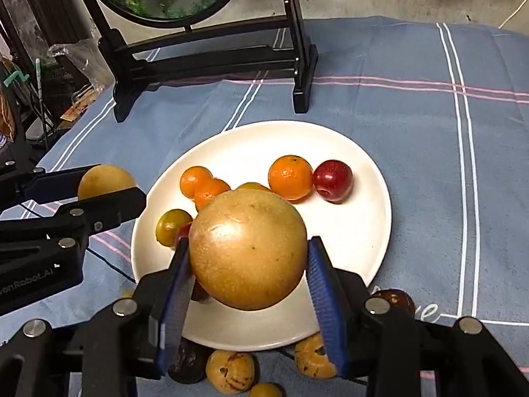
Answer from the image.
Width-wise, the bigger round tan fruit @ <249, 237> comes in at four centimetres.
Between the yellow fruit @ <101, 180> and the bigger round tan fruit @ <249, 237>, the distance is eleven centimetres.
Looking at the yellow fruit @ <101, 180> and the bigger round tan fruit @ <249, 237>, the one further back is the yellow fruit.
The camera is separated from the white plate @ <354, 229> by twenty-eight centimetres.
